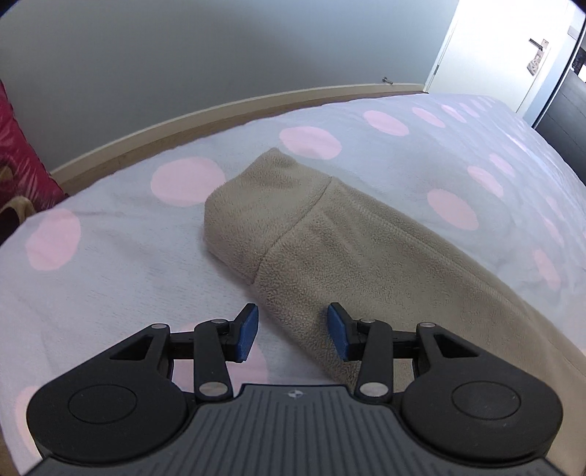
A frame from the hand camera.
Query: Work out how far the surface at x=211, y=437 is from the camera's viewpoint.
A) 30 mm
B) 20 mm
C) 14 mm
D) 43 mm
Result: D)
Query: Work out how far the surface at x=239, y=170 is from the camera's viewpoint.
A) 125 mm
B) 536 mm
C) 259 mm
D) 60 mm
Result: C)
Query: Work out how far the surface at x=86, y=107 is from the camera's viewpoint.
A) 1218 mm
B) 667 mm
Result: B)
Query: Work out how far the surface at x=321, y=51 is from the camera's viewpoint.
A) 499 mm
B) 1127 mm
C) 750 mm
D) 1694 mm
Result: B)
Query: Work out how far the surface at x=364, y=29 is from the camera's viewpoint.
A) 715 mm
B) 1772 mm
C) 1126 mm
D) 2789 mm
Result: C)
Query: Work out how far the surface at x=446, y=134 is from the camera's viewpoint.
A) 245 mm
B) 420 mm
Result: B)
